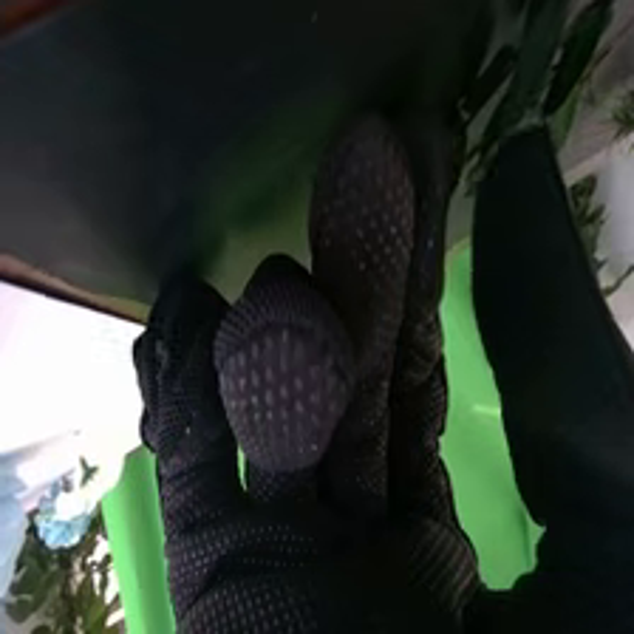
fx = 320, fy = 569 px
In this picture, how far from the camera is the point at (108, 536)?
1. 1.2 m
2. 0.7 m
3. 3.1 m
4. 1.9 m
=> 1
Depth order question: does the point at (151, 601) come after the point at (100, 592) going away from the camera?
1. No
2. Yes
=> 1
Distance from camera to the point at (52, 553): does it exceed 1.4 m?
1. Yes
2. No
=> 1
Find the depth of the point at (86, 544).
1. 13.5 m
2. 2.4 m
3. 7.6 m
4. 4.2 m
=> 2
